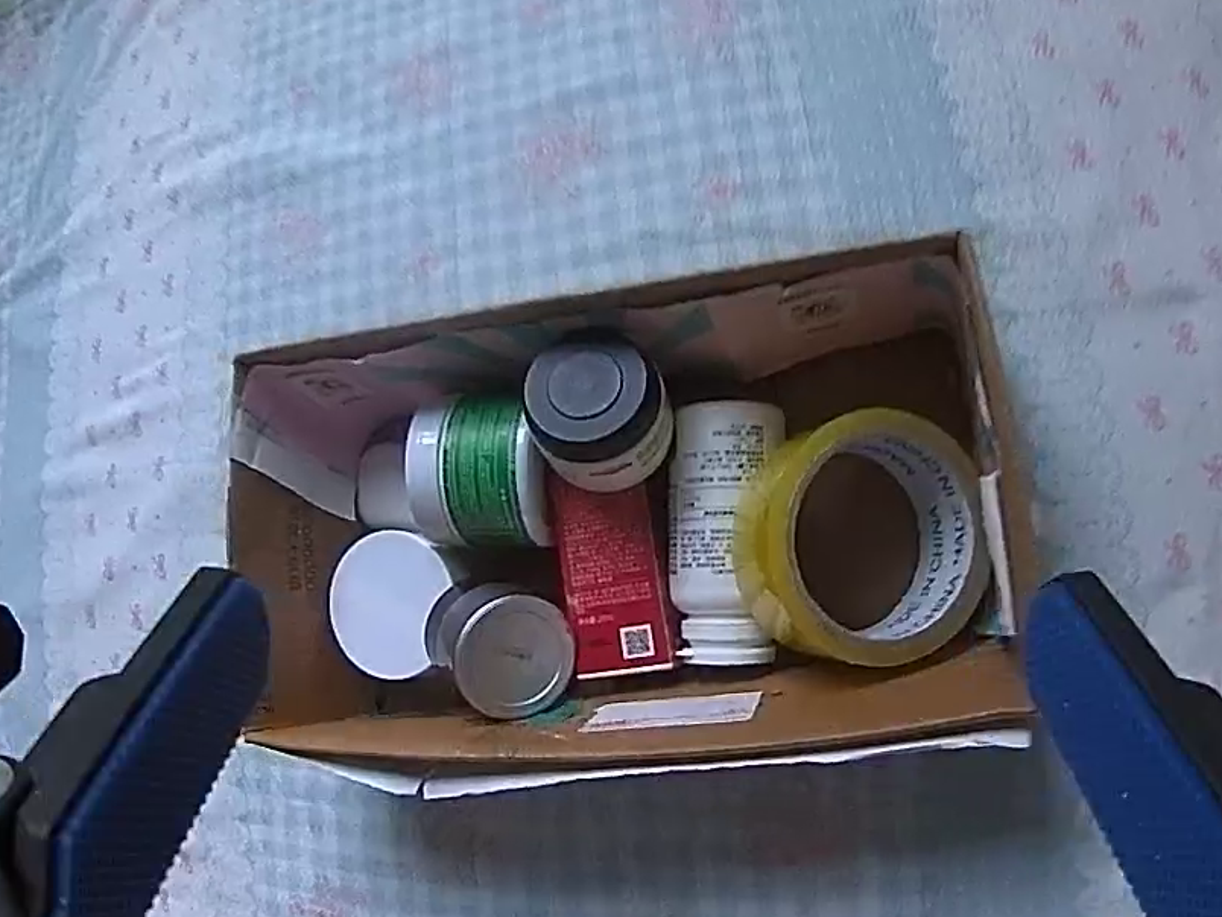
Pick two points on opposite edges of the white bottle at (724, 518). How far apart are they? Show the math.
Physical span ≈ 10.8 cm
Opposite edges: (718, 666), (729, 400)
Apparent span = √((729 - 718)² + (666 - 400)²) = 266 px
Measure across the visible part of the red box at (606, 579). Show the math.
Physical span ≈ 4.5 cm
Opposite edges: (560, 585), (664, 572)
Apparent span = √((664 - 560)² + (585 - 572)²) = 105 px
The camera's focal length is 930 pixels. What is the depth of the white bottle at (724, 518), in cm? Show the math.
Distance = focal length · physical span / apparent span = 930 · 10.8 / 266 = 37.8 cm
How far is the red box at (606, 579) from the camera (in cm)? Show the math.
Distance = focal length · physical span / apparent span = 930 · 4.5 / 105 = 39.9 cm
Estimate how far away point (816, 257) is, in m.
0.327
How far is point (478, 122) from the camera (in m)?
0.506
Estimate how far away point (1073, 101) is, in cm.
40.4
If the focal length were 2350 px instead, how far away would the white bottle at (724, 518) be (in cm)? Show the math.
Distance = focal length · physical span / apparent span = 2350 · 10.8 / 266 = 95.4 cm
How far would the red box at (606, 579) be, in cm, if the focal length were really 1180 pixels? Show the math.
Distance = focal length · physical span / apparent span = 1180 · 4.5 / 105 = 50.6 cm
